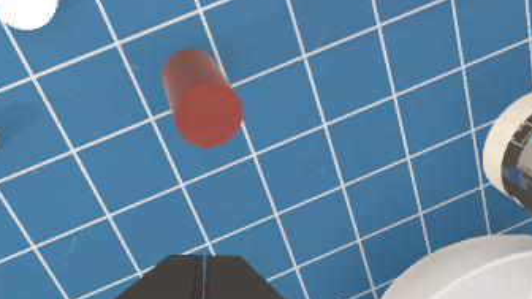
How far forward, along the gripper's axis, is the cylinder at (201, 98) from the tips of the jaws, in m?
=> around 0.085 m
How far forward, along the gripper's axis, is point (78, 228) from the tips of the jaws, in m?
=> around 0.124 m
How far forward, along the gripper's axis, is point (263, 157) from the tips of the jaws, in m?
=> around 0.144 m
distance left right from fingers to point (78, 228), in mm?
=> 70 mm to the left
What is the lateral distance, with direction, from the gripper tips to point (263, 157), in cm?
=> 2.4 cm to the right
